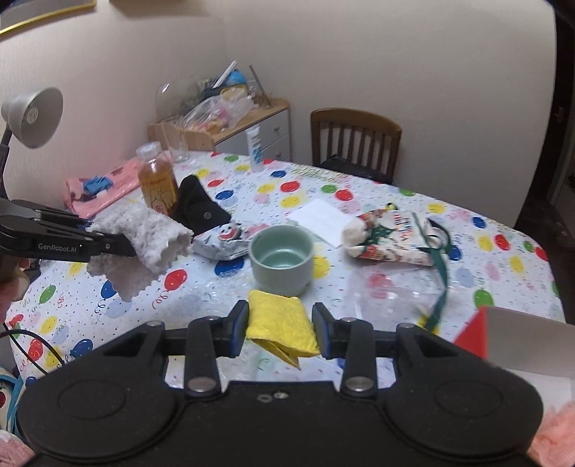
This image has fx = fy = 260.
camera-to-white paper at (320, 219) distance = 51.3 cm
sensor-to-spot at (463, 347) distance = 22.3 cm
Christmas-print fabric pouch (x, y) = (388, 237)
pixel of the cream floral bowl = not in frame
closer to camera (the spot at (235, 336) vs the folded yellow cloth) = the spot at (235, 336)
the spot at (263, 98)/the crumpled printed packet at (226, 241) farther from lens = the spot at (263, 98)
